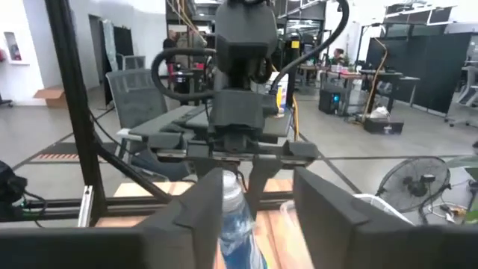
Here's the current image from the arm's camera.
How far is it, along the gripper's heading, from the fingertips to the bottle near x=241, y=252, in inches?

About 3.4 inches

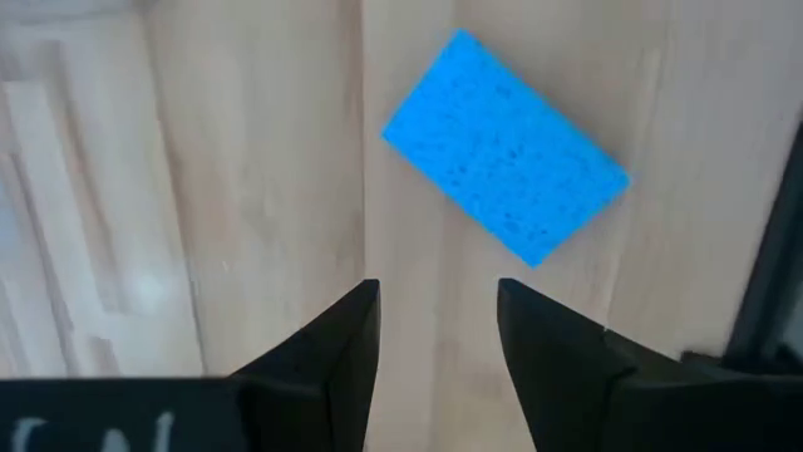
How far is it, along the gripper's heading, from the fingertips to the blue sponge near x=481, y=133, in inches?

About 3.9 inches

